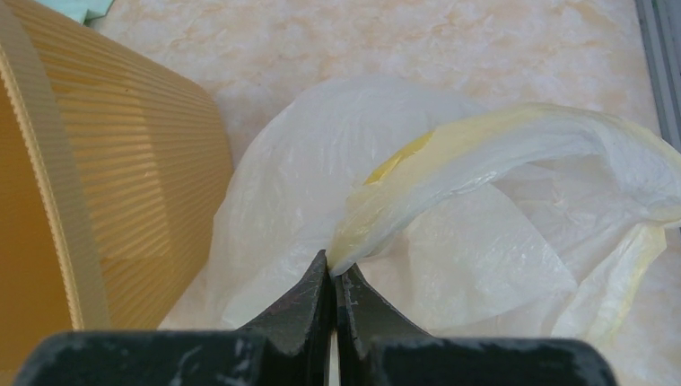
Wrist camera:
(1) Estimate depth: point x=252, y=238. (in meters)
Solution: Roughly 0.407 m from the viewpoint.
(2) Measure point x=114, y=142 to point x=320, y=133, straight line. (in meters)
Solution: The distance is about 0.224 m.
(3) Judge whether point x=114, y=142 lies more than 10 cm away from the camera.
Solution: yes
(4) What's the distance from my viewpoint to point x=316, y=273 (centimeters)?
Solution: Roughly 11.4 cm from the viewpoint.
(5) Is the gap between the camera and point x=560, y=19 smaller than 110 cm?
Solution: yes
